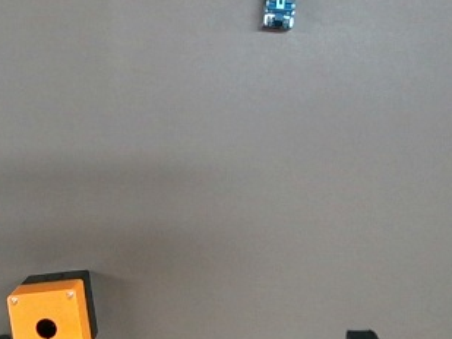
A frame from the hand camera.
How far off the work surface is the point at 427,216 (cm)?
0.0
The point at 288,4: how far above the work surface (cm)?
2.8
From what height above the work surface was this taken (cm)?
62.1
